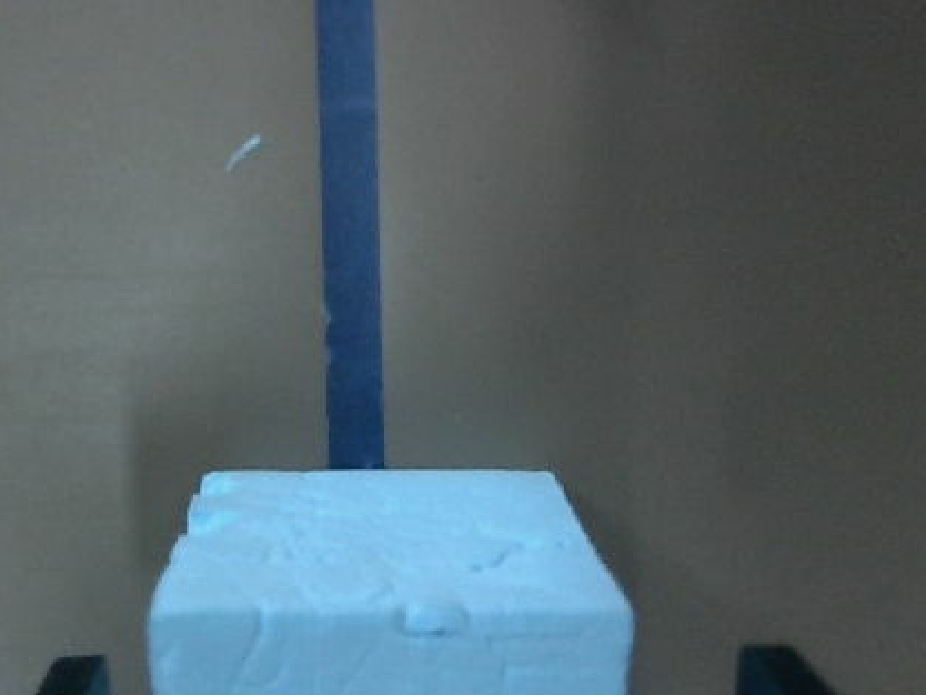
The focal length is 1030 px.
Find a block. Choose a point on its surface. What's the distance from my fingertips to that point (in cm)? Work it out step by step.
Where the fingertips would meet: pixel (416, 675), depth ≈ 16.0 cm
Block: pixel (387, 651), depth ≈ 12.5 cm
Forward = object depth − fingertip depth = 12.5 − 16.0 = -3.5 cm
Right of the fingertips ≈ -0.6 cm
Down from the fingertips ≈ -1.6 cm
Straight-line distance = √(forward² + right² + down²) = √((-3.5)² + (-0.6)² + (-1.6)²) = 3.9 cm
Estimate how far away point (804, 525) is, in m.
0.18
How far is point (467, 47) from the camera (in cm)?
17.4
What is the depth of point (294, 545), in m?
0.14
